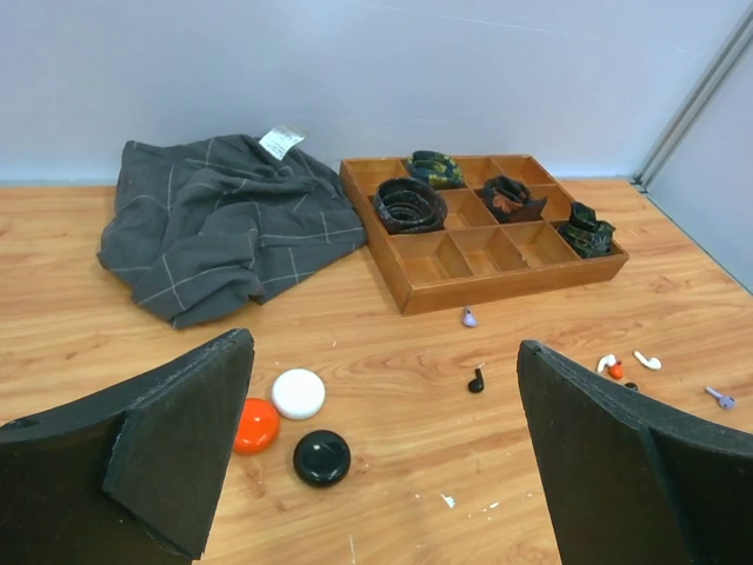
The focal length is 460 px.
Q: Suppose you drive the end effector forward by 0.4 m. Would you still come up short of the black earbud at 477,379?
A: No.
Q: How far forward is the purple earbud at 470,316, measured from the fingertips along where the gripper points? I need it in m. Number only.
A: 0.246
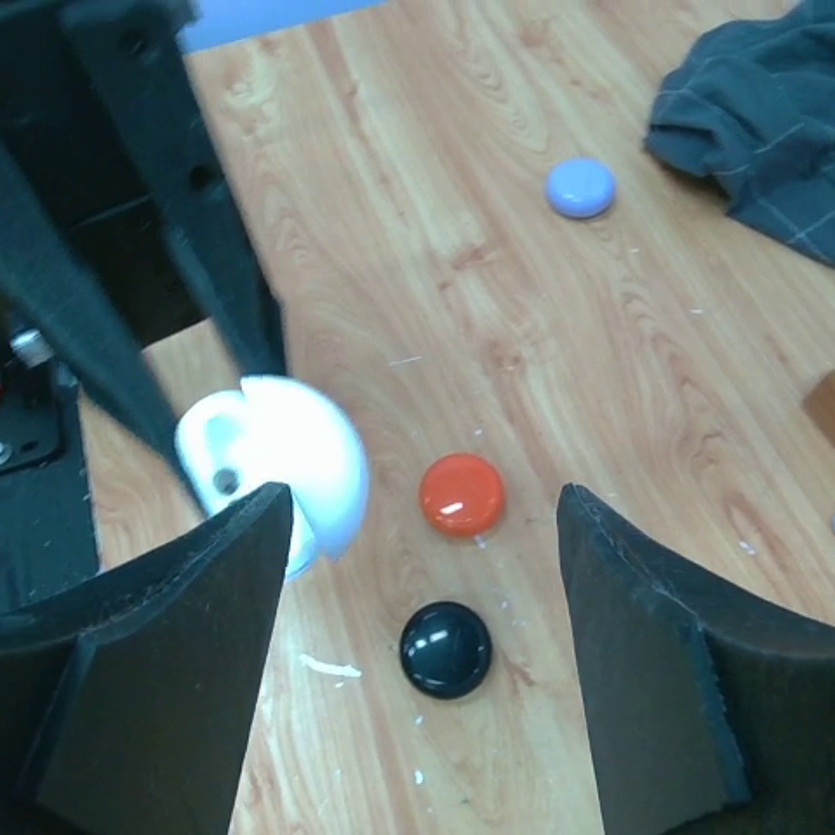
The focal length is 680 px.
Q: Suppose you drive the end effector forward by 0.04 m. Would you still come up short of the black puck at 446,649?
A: Yes.
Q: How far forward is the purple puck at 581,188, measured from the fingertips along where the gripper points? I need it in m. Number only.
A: 0.359
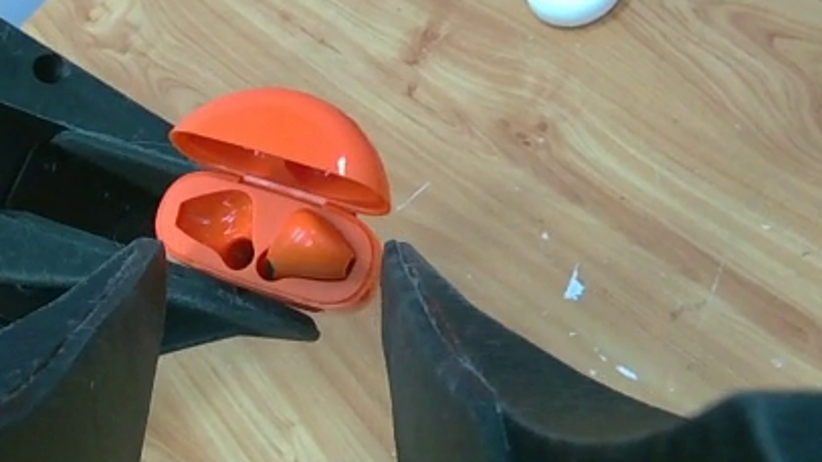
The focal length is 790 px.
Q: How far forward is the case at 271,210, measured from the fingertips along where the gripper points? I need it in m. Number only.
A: 0.015
